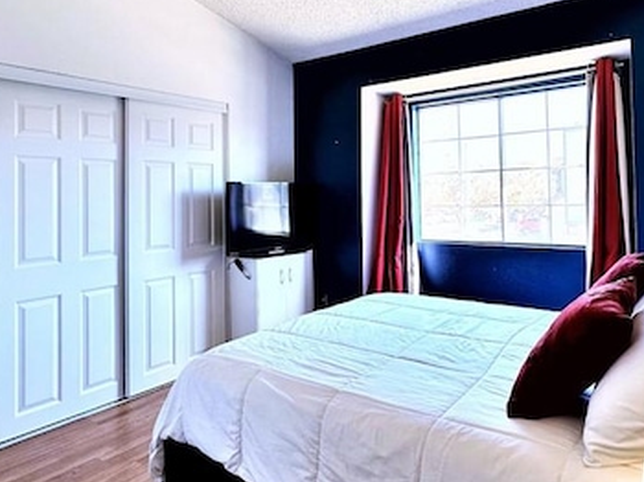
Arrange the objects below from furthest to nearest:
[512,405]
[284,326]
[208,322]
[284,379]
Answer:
[208,322]
[284,326]
[284,379]
[512,405]

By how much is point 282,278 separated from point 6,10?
7.98ft

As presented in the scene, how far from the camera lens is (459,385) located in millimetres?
1709

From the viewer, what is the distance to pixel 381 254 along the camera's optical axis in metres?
4.20

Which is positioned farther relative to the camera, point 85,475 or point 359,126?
point 359,126

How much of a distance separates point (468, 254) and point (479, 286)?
260mm

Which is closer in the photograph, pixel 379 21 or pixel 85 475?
pixel 85 475

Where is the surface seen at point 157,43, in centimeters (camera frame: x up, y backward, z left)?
(133, -340, 108)

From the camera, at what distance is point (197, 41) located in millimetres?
3643

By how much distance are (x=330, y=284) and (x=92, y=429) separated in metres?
2.00

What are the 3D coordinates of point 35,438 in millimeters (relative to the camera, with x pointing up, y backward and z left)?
(-1019, -3040, 1494)

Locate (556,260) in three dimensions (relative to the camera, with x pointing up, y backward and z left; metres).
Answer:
(-0.13, -3.65, -1.72)

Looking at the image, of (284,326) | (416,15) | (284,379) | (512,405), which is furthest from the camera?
(416,15)

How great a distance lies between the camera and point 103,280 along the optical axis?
333 centimetres

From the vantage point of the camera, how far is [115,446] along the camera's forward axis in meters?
2.91

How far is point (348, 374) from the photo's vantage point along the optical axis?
1.84 m

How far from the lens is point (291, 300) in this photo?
166 inches

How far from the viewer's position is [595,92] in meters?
3.15

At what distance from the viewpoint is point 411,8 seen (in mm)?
3229

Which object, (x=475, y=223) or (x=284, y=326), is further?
(x=475, y=223)

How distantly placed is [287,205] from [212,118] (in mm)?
875

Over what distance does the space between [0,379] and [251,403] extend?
70.2 inches

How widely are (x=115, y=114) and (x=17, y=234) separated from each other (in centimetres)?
89
